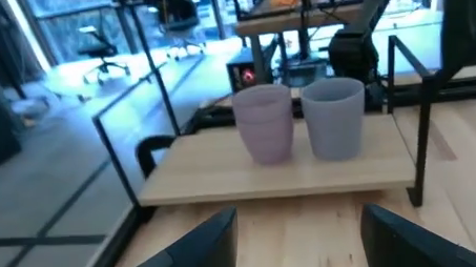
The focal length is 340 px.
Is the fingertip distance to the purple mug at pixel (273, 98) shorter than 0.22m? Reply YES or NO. NO
